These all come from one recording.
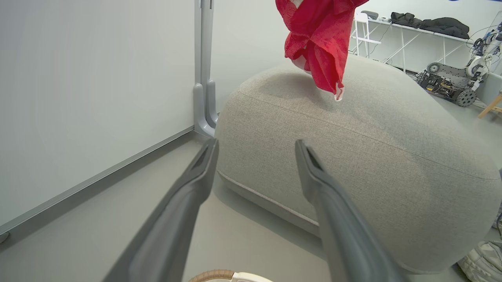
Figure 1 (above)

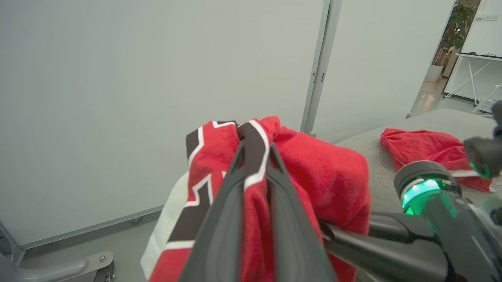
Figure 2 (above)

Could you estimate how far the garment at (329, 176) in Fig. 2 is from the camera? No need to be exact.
10 centimetres
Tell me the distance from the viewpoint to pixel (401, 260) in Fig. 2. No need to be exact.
9 centimetres
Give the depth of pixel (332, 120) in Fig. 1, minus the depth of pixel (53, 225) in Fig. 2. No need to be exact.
-14 centimetres
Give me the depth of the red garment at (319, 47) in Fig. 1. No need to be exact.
32 centimetres
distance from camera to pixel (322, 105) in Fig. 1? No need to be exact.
37 centimetres
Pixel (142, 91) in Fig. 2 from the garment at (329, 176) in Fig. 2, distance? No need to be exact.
49 centimetres
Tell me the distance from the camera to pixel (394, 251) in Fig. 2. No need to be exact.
10 centimetres
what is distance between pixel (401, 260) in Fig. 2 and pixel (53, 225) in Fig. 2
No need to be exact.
75 centimetres
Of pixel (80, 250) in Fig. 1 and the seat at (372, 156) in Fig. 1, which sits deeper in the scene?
pixel (80, 250) in Fig. 1
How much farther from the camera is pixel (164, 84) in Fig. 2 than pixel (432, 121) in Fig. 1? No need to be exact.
12 centimetres
